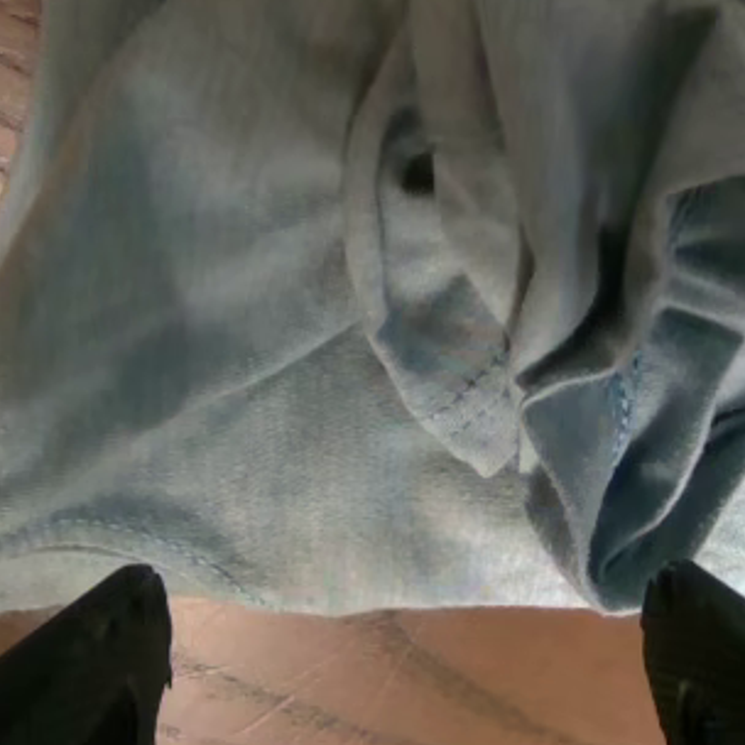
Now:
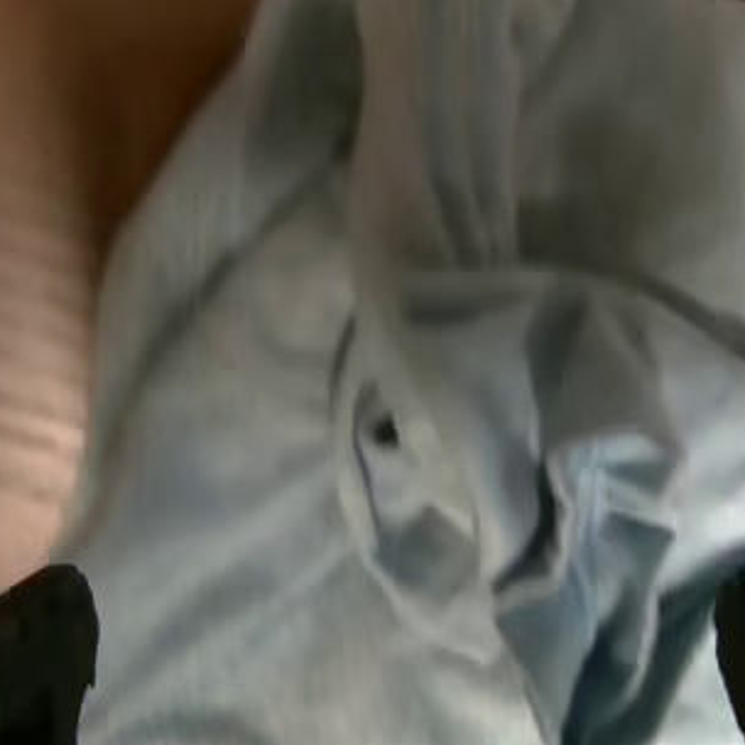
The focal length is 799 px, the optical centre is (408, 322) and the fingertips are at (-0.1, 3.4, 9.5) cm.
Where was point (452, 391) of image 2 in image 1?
[541, 92]
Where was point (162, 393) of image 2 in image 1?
[133, 71]
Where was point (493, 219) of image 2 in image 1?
out of view
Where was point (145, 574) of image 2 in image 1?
[94, 310]
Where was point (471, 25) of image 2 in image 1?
out of view
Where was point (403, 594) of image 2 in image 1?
[407, 380]
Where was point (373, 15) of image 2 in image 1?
out of view
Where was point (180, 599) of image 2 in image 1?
[135, 355]
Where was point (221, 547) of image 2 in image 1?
[192, 298]
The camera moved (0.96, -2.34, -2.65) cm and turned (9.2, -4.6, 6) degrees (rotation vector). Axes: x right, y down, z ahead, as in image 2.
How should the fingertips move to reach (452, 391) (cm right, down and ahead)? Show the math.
Match in image 1: (541, 92)
Lens distortion: small
With the camera's turn undone = (541, 92) rotated by (-9.2, 4.6, -6) degrees = (584, 208)
Parallax in y = 208 - 391 = -183 px
Pixels from centre = 208 - 322 = -114 px
Depth = (focal length · move down - pixels from centre · move ahead) / parallax = (799 · (-2.34) - (-114) · (-2.65)) / (-183) = (-1869.66 - 302.1) / (-183) = -2171.76 / (-183) = 11.9 cm
Right of the camera = (x - centre x) · depth / focal length = (452 - 408) · 11.9 / 799 = 0.7 cm
Down from the camera = (y - centre y) · depth / focal length = (391 - 322) · 11.9 / 799 = 1.0 cm
From the fingertips = (right, down, depth) - fingertips = (0.7, 1.0, 11.9) - (-0.1, 3.4, 9.5) = (0.8, -2.4, 2.4) cm
If I closed now, would that point be between the fingertips? no
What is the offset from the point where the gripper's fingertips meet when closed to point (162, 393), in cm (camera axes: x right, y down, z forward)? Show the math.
Match in image 1: (133, 71)
Lens distortion: small
With the camera's turn undone = (133, 71) rotated by (-9.2, 4.6, -6) degrees = (194, 235)
Parallax in y = 235 - 393 = -158 px
Pixels from centre = 235 - 322 = -87 px
Depth = (focal length · move down - pixels from centre · move ahead) / parallax = (799 · (-2.34) - (-87) · (-2.65)) / (-158) = (-1869.66 - 230.55) / (-158) = -2100.21 / (-158) = 13.3 cm
Right of the camera = (x - centre x) · depth / focal length = (162 - 408) · 13.3 / 799 = -4.1 cm
Down from the camera = (y - centre y) · depth / focal length = (393 - 322) · 13.3 / 799 = 1.2 cm
From the fingertips = (right, down, depth) - fingertips = (-4.1, 1.2, 13.3) - (-0.1, 3.4, 9.5) = (-4.0, -2.2, 3.8) cm
If I closed now, would that point be between the fingertips? no
